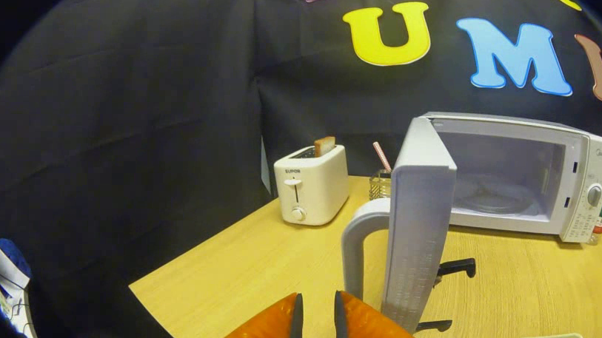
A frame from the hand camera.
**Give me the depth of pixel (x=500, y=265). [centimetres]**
The depth is 25.0 centimetres.

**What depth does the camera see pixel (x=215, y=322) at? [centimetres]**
I'd estimate 25.2 centimetres.

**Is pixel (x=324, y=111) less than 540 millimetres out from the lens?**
Nope

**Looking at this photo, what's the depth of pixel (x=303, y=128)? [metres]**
Close to 0.951 metres.

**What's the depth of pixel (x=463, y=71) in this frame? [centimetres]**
Estimated at 56.9 centimetres.

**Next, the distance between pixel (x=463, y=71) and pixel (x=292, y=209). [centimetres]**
It's about 69.1 centimetres.

